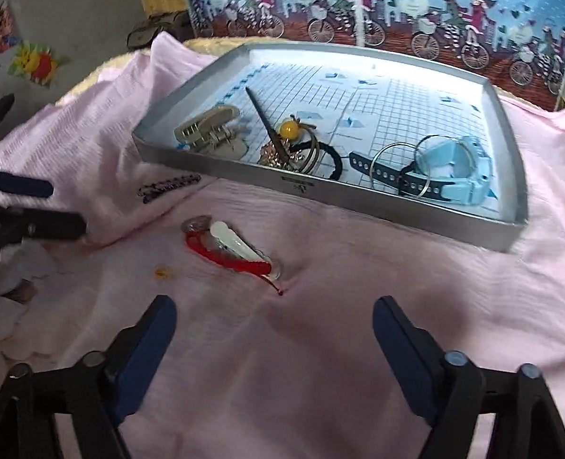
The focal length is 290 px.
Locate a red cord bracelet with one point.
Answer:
(232,259)

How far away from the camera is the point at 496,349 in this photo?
118 mm

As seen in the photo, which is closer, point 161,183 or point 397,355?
point 397,355

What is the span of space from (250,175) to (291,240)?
63 mm

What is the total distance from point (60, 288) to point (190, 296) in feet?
0.294

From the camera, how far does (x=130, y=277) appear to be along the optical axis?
0.505 feet

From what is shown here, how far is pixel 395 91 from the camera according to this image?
29.7 centimetres

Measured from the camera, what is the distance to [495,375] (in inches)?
2.43

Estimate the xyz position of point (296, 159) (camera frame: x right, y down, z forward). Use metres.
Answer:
(0.011, -0.054, 0.221)

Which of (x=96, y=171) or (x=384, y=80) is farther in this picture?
(x=384, y=80)

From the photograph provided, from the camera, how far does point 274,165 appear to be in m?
0.221

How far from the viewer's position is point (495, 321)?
0.425 feet

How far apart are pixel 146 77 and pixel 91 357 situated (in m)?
0.435

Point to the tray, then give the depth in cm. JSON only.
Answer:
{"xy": [445, 219], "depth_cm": 16.6}

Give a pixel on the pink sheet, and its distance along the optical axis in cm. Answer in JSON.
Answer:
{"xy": [374, 366], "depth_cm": 12.8}

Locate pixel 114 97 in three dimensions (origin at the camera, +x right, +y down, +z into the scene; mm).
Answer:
(-244, -191, 342)

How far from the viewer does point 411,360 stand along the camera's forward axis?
0.076 m

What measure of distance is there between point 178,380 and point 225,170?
0.524ft

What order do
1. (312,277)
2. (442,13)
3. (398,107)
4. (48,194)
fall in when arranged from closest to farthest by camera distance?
(312,277) → (48,194) → (398,107) → (442,13)

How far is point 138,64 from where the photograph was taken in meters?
0.382
